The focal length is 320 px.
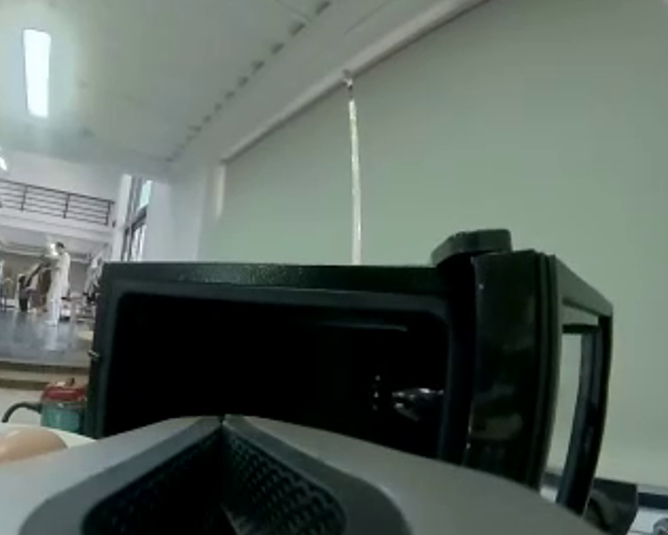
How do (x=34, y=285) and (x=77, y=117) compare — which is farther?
(x=34, y=285)

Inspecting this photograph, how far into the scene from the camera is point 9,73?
1.439 metres

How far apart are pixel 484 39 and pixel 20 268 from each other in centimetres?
495.4

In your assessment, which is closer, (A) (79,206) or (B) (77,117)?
(B) (77,117)

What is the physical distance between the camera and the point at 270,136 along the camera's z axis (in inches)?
99.87

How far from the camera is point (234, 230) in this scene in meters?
2.763

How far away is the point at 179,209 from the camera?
327.4cm

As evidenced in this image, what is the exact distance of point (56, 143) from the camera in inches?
94.89

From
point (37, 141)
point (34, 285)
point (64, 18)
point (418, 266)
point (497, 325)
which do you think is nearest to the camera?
point (497, 325)

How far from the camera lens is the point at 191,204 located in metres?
3.044

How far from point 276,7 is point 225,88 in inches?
36.27

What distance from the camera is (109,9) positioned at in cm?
134.1

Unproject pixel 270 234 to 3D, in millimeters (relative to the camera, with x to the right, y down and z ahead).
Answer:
(-471, -250, 2399)

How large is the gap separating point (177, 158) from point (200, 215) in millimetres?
1117

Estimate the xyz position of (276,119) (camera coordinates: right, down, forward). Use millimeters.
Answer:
(-396, -1152, 2353)

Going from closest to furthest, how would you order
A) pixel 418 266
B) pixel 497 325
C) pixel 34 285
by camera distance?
1. pixel 497 325
2. pixel 418 266
3. pixel 34 285

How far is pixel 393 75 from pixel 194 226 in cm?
225.0

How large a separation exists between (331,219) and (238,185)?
125.3cm

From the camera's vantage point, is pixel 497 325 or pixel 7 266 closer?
pixel 497 325

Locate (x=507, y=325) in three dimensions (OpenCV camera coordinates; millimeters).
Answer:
(94, 30, 174)

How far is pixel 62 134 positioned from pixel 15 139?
1.714 ft

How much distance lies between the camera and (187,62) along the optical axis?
2.001 metres

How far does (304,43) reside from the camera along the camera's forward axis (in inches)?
76.17
